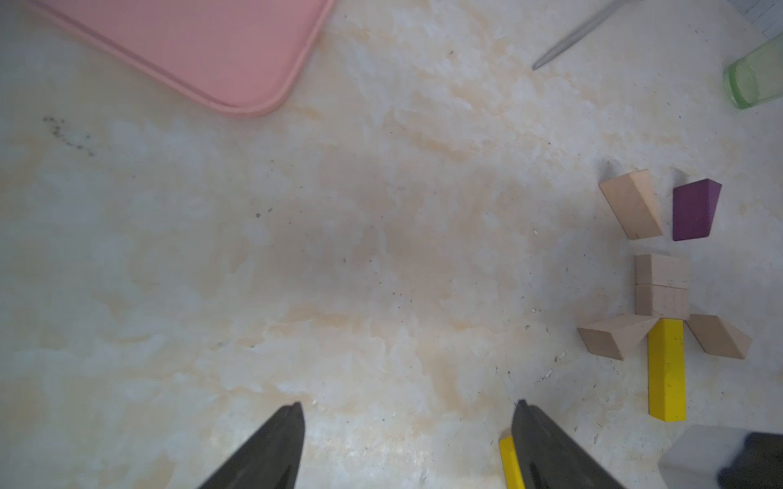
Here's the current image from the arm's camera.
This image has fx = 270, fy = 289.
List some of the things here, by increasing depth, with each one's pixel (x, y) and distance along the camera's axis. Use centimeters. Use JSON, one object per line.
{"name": "pink plastic tray", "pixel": [246, 57], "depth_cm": 17.1}
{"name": "wooden block", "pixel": [615, 338], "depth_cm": 21.5}
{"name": "wooden block", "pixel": [631, 197], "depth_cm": 24.7}
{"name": "yellow rectangular block", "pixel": [667, 394], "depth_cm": 24.9}
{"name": "wooden block", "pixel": [655, 300], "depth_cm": 25.5}
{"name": "wooden block", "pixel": [651, 269], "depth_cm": 25.7}
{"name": "metal utensil", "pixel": [589, 25], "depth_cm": 27.3}
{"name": "purple block", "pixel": [694, 204], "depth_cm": 28.0}

